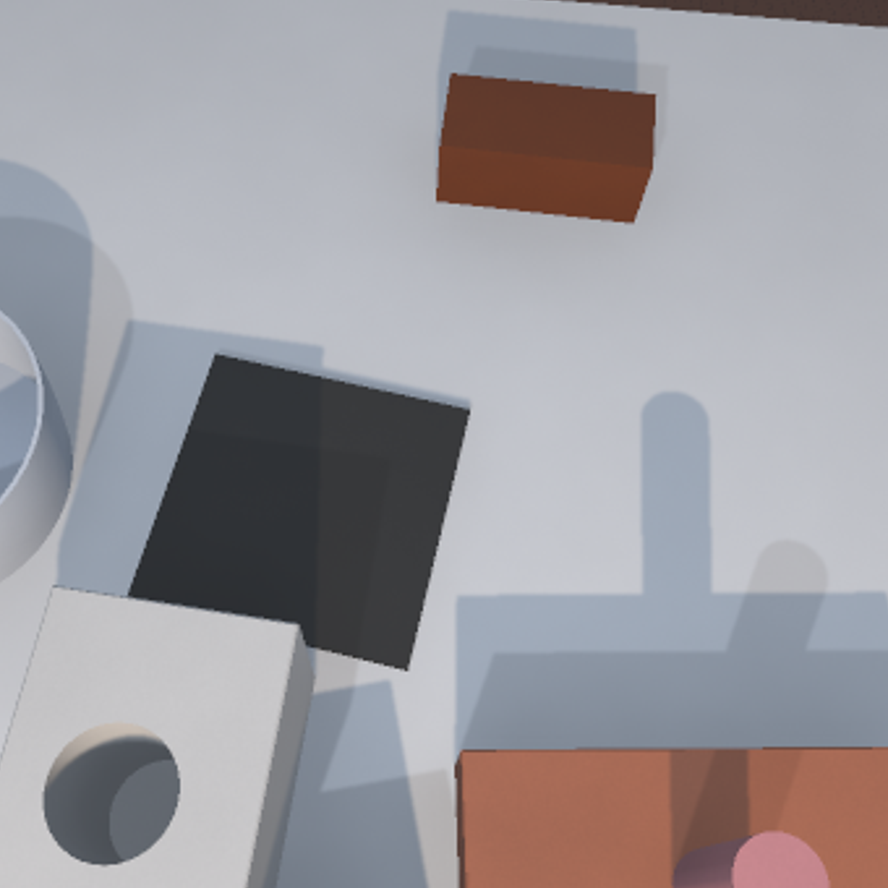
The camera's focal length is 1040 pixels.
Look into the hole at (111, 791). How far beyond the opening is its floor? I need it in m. 0.050m
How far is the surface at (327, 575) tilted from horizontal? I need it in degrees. 0 deg
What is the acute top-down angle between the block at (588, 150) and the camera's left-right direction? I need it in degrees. 7 deg
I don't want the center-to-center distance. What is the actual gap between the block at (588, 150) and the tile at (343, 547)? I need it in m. 0.067m
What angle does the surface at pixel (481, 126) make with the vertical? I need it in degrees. 90 deg
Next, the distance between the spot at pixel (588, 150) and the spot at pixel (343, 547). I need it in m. 0.129m
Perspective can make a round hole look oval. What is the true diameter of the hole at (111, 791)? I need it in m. 0.025m
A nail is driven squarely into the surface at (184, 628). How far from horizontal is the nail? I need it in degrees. 90 deg
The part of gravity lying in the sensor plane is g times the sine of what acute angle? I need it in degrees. 25 deg
